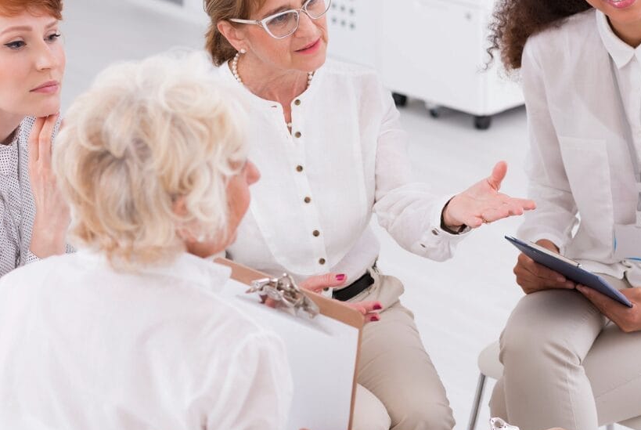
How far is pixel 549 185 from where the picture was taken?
2.45 m

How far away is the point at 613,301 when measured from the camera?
2188 millimetres

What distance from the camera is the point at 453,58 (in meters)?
4.54

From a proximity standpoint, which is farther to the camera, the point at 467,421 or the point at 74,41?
the point at 74,41

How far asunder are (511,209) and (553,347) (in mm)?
312

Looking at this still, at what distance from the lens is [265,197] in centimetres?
224

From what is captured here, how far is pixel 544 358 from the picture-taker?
2.17 meters

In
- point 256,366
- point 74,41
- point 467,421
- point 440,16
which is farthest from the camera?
point 74,41

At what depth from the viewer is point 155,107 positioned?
136 centimetres

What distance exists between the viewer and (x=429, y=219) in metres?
2.15

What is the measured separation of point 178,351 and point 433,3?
333 centimetres

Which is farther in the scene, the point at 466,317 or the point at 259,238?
the point at 466,317

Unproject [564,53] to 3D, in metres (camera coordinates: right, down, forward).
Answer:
(0.49, -0.32, 2.38)

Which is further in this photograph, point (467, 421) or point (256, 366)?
point (467, 421)

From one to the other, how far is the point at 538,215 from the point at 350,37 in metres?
2.82

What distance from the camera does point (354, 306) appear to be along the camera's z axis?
1.79m

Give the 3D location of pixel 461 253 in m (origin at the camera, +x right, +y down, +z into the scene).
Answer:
(0.44, 0.12, 3.77)

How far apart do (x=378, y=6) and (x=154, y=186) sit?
359cm

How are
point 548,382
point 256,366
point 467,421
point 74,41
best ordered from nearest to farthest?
point 256,366
point 548,382
point 467,421
point 74,41

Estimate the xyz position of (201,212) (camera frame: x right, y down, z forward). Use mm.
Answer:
(-134, -3, 1368)

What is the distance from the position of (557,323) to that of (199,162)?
1.07 metres

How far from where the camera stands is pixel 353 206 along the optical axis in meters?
2.27

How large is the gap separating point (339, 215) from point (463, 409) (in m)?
0.90
